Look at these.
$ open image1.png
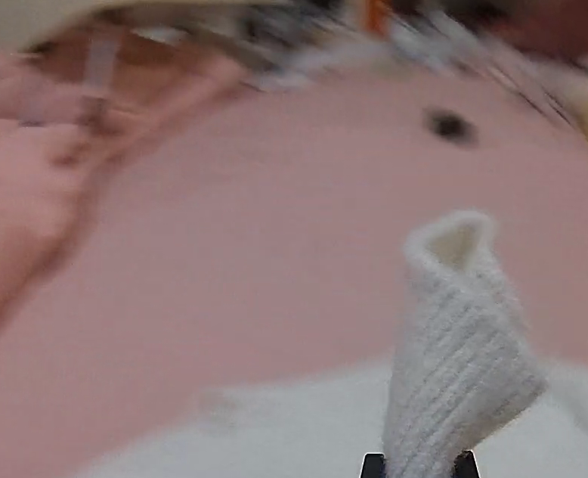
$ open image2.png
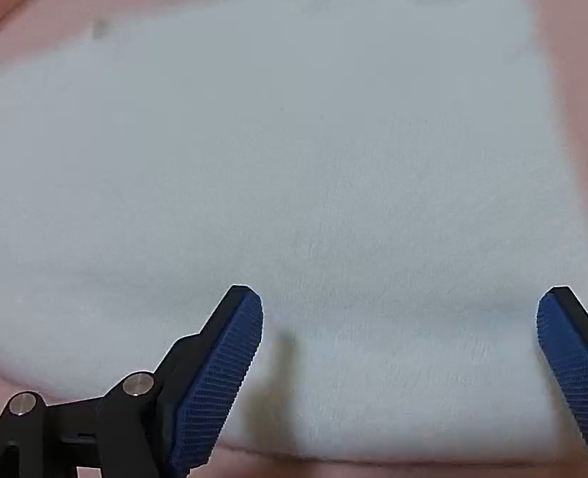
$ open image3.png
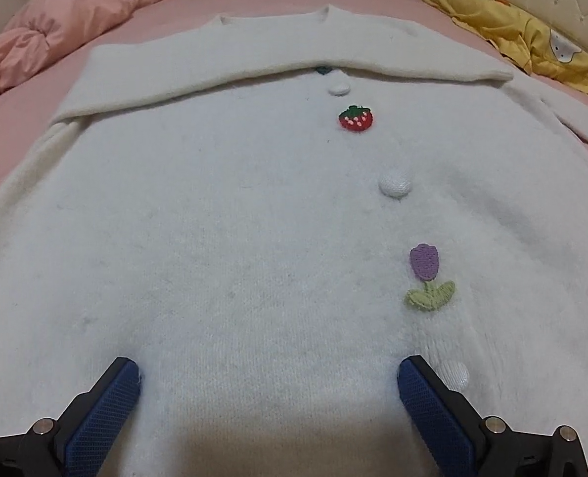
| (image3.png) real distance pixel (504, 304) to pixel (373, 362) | 0.062m |
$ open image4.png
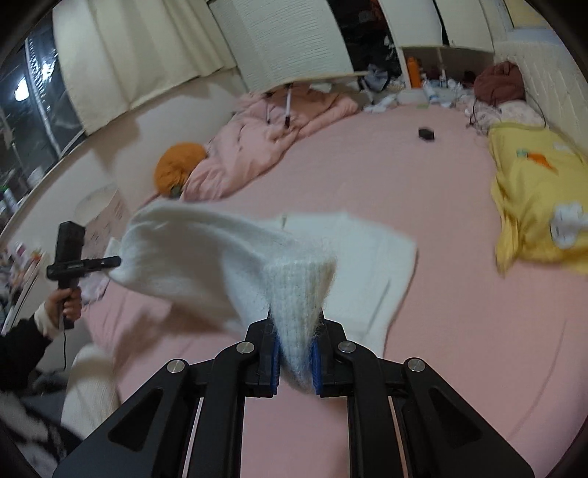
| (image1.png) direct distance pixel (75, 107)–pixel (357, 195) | 0.654m |
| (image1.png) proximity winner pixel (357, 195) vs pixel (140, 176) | Pixel (357, 195) |
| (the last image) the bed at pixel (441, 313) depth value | 0.266m |
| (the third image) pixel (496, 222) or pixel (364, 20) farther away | Pixel (364, 20) |
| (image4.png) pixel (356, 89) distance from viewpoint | 1.154m |
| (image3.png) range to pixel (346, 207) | 0.125m |
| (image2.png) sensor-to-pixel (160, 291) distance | 0.178m |
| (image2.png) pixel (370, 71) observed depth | 0.218m |
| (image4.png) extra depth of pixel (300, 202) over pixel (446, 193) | 0.174m |
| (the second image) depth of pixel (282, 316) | 0.159m |
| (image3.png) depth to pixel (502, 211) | 0.129m |
